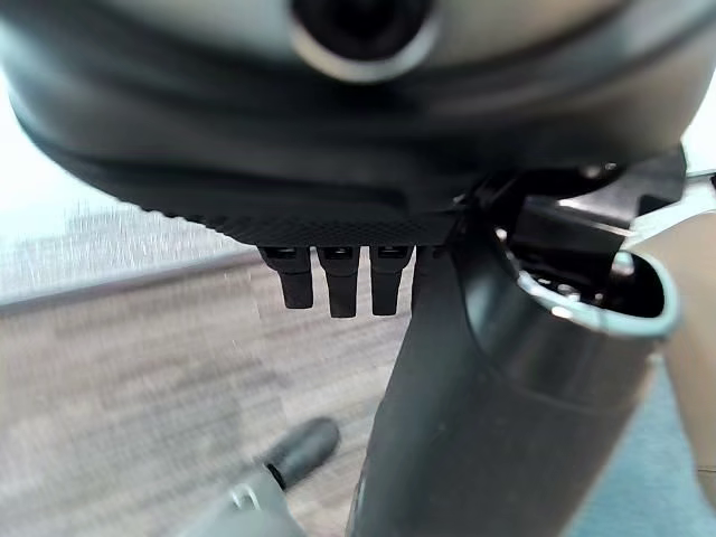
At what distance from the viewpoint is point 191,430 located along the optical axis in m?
0.526

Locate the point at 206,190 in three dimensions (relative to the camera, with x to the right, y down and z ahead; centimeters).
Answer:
(-3.0, -1.6, 6.1)

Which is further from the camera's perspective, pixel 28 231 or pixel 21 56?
pixel 28 231

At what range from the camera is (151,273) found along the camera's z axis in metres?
0.555

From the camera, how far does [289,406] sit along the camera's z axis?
0.562 metres

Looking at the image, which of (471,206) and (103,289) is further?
(103,289)

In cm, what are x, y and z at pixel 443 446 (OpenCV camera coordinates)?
(1.6, 3.8, 7.8)

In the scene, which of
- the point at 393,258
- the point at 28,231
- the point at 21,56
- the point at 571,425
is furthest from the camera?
the point at 28,231

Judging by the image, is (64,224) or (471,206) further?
(64,224)

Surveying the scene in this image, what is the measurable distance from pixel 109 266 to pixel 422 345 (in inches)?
25.01

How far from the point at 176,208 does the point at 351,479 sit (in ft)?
1.967

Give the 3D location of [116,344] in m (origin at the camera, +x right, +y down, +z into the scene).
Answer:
(-0.400, 0.097, 0.527)

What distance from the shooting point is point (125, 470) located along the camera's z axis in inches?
19.62

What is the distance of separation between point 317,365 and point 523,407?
0.547m

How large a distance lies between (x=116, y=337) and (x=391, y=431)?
0.596 m

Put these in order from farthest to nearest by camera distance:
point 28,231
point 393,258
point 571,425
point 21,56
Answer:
point 28,231, point 393,258, point 571,425, point 21,56

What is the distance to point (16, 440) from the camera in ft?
1.561

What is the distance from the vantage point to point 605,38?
44 millimetres

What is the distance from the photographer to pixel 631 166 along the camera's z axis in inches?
2.49

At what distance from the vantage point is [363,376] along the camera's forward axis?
596mm

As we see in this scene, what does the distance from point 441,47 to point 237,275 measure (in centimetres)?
59.2

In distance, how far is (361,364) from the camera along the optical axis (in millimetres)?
599

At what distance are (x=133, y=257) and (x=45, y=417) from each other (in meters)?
0.261
